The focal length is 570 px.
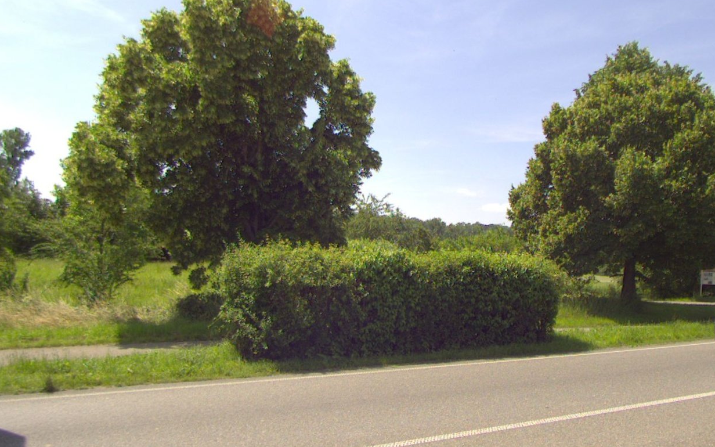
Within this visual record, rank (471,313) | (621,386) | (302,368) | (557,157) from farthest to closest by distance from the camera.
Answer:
1. (557,157)
2. (471,313)
3. (302,368)
4. (621,386)

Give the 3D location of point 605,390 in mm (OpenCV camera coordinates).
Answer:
(3252, 2110, 7323)

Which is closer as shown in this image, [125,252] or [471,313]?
[471,313]

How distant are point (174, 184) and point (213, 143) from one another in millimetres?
2542

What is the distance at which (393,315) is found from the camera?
10834 millimetres

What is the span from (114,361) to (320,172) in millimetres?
8393

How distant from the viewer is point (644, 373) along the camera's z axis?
28.2 feet

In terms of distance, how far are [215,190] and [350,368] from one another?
823cm

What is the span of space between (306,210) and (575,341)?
352 inches

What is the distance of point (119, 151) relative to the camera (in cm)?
1363

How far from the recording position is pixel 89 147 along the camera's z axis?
42.3 ft

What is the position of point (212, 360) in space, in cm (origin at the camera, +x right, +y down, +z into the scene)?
(-222, 202, 863)

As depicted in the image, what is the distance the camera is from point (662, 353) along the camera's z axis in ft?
36.1

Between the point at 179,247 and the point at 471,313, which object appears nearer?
the point at 471,313

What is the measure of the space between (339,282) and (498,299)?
3.89 m

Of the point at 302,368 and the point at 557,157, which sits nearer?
the point at 302,368

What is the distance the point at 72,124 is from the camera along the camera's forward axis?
1375 centimetres

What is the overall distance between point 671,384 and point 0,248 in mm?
7902

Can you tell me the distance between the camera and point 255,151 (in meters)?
15.1

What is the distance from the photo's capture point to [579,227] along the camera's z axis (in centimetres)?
2241

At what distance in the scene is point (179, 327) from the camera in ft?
42.4

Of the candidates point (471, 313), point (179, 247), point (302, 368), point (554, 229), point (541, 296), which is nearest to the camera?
point (302, 368)

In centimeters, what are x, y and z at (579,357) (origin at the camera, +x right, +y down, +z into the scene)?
(408, 236, 1030)
